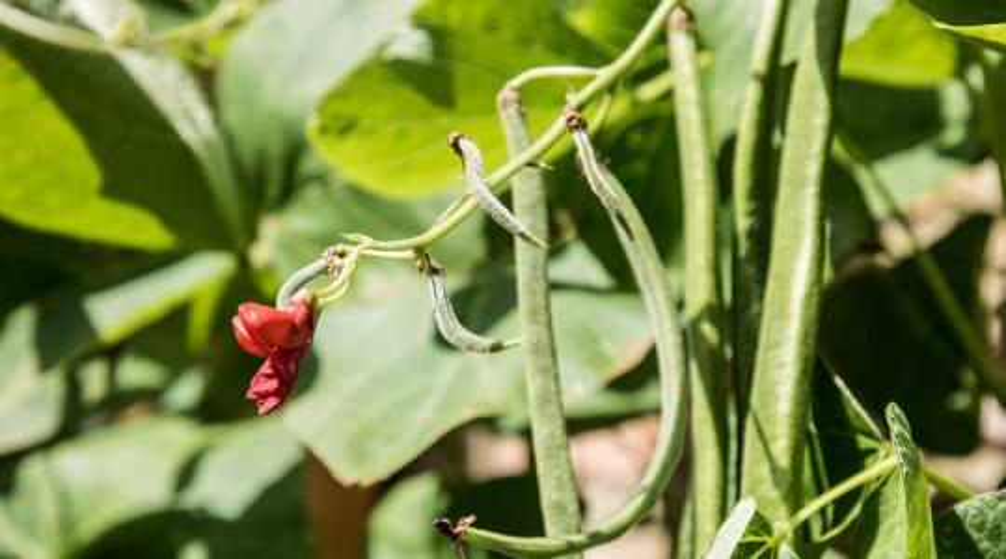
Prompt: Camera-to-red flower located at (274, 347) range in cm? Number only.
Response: 47.0

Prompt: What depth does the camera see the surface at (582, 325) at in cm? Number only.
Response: 66.5

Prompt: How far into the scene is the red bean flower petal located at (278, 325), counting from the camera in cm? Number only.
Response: 46.7

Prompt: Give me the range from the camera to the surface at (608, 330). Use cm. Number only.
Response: 66.2

